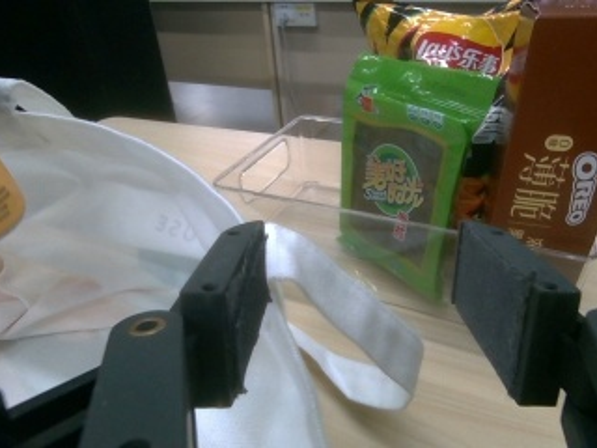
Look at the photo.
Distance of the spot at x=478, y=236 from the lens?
0.09 m.
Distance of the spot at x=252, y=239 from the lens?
0.09 m.
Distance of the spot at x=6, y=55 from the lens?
1.18 m.
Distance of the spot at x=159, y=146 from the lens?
0.58 m.
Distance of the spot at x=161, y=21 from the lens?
1.81 m.
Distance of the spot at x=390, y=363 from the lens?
0.15 m.
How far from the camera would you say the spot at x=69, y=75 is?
1.35 m.
